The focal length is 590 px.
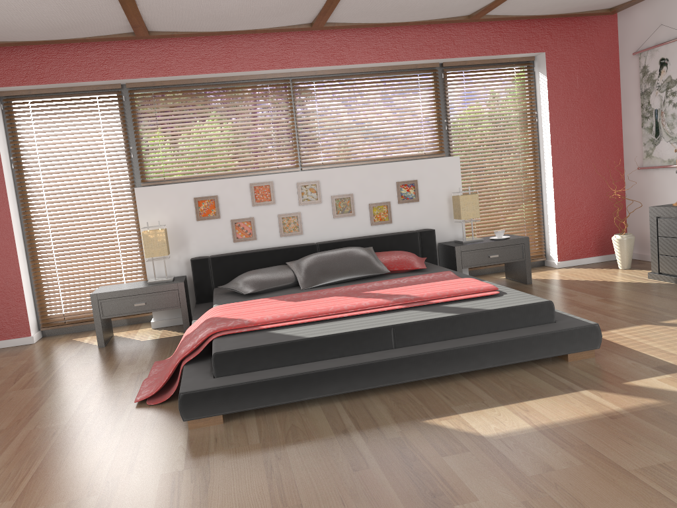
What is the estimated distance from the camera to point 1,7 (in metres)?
3.56

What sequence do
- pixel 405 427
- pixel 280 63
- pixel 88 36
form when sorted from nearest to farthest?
pixel 405 427
pixel 88 36
pixel 280 63

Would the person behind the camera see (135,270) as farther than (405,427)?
Yes

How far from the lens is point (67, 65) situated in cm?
478

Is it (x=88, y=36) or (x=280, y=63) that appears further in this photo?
(x=280, y=63)

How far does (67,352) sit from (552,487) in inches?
148

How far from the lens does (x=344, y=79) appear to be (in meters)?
5.44

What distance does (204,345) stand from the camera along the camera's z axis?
3.14m

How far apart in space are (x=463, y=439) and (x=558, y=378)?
811 mm

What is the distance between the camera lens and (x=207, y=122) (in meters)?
5.22

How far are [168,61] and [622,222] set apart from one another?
169 inches

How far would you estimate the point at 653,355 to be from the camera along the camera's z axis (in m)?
3.08

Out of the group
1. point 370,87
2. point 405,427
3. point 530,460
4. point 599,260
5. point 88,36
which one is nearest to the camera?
point 530,460

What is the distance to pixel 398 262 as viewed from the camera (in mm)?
4651

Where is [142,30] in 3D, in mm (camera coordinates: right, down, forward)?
(-1484, -1694, 4438)

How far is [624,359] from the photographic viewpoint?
3.06 meters

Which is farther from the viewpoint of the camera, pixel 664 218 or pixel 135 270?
pixel 135 270

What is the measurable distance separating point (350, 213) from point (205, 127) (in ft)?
4.88

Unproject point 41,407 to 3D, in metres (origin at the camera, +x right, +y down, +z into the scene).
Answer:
(-1.66, 0.85, 3.27)

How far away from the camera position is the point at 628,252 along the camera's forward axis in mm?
5386

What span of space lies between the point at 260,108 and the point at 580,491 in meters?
4.32

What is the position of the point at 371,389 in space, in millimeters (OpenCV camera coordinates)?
(168, 696, 3004)

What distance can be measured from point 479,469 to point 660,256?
3536 millimetres
